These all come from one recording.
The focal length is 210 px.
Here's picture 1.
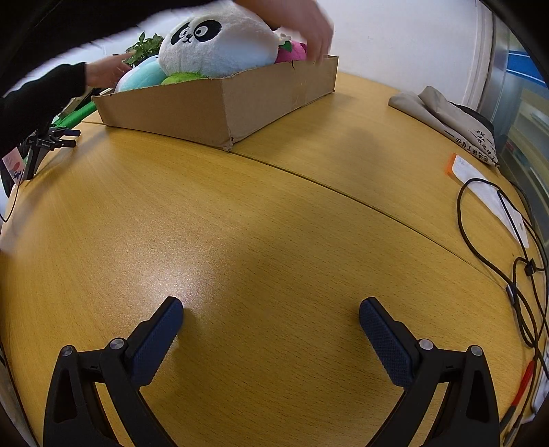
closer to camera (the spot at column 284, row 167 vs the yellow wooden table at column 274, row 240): the yellow wooden table at column 274, row 240
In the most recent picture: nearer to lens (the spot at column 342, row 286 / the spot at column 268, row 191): the spot at column 342, row 286
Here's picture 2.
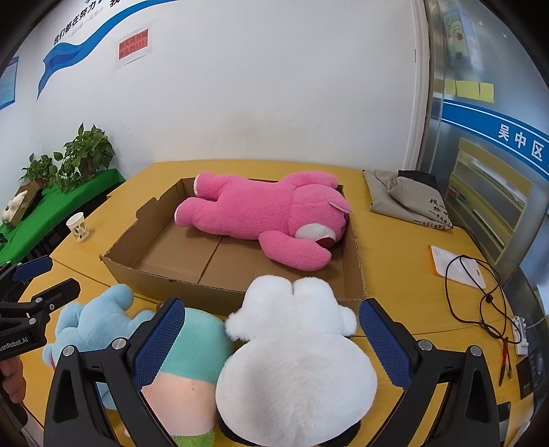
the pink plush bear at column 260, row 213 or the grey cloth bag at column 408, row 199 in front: the pink plush bear
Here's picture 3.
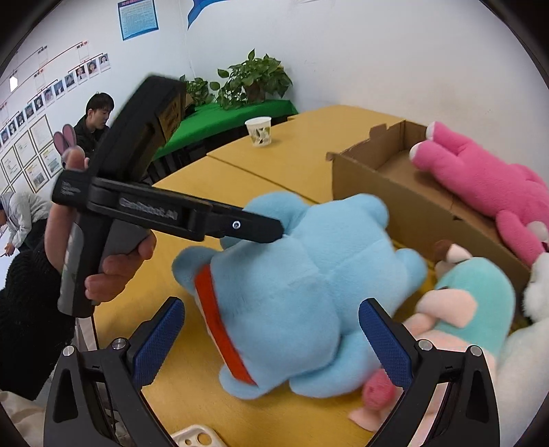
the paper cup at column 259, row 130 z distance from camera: 49.8 centimeters
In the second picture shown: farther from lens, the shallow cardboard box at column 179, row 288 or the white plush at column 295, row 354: the shallow cardboard box
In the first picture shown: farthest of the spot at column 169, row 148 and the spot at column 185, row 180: the spot at column 169, row 148
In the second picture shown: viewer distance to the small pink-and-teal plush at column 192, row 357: 17.7 centimeters
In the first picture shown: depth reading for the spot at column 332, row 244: 13.8 centimeters
